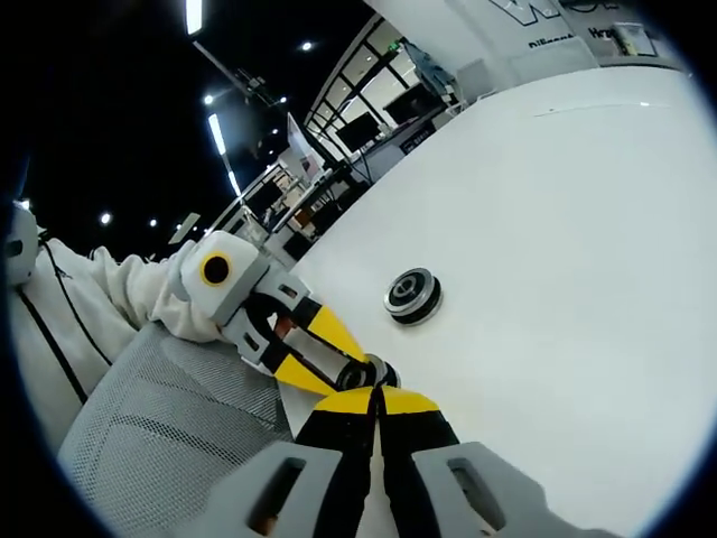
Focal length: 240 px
As for the spot at pixel x=466, y=400 and the spot at pixel x=407, y=302, the farther away is the spot at pixel x=407, y=302.
As for the spot at pixel x=168, y=328 and the spot at pixel x=310, y=321, the farther away is the spot at pixel x=168, y=328.
As for the spot at pixel x=260, y=140 and the spot at pixel x=234, y=185, the farther away is the spot at pixel x=234, y=185.
The estimated depth of the spot at pixel x=545, y=402 from the camera is 2.8 inches.
